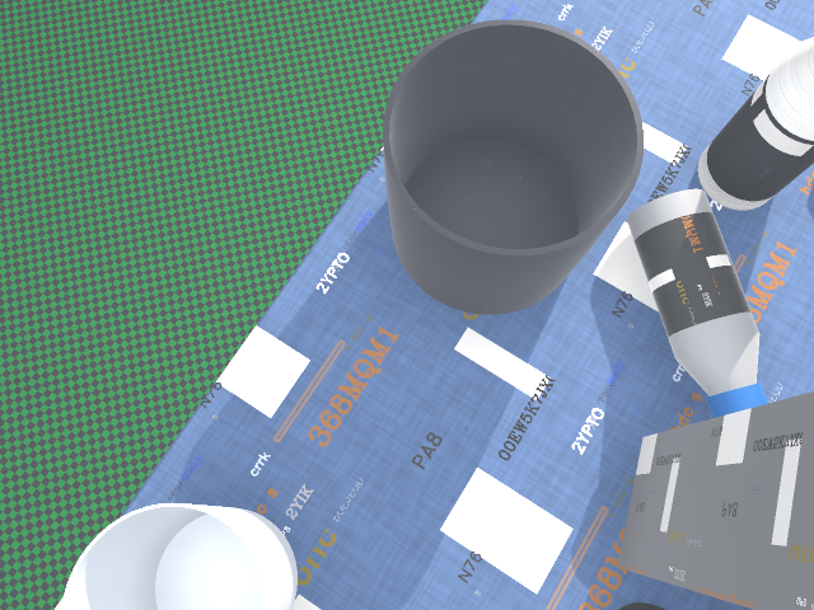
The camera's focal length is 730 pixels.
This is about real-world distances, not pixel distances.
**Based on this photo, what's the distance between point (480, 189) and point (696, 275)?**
roughly 14 cm

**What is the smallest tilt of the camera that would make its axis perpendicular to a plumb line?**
roughly 75°

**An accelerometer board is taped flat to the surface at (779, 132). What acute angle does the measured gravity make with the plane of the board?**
roughly 0°

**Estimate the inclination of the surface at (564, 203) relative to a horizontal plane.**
roughly 0°

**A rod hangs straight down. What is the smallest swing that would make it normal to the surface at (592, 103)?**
roughly 89°

